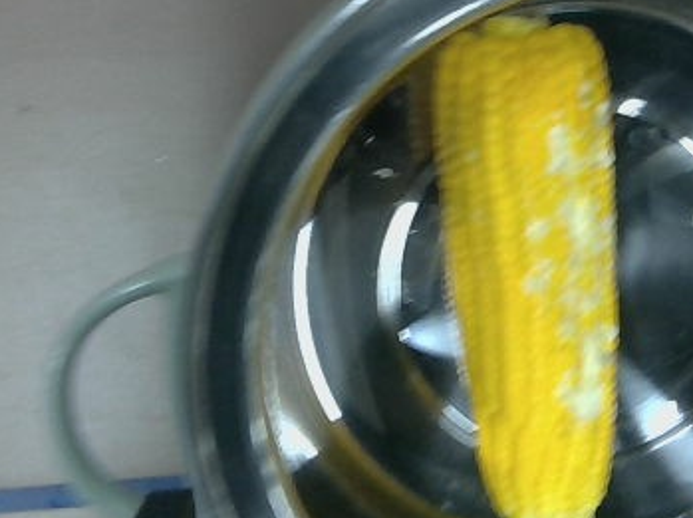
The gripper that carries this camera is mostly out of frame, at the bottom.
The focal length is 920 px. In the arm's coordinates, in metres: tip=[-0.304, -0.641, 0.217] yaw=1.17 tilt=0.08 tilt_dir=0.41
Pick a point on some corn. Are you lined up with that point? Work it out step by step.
Corn: at (523, 129)
Going straight down, the gripper lands at: (407, 266)
Gap right in the image ~ 0.031 m
Gap up in the image ~ 0.053 m
Image right, in the arm's axes = (cos(yaw), sin(yaw)) = (cos(1.17), sin(1.17)) = (0.390, 0.921)
Image up, in the arm's axes = (-sin(yaw), cos(yaw)) = (-0.921, 0.390)
Move = gap right * image right + gap up * image up = 0.031 * (0.390, 0.921) + 0.053 * (-0.921, 0.390) = (-0.037, 0.049) m
Target = tip + move = (-0.304, -0.641) + (-0.037, 0.049) = (-0.341, -0.592) m
Length of the move = sqrt((-0.037)**2 + 0.049**2) = 0.061 m
Lined up (within 0.02 m)? 0.061 >= 0.02, so no
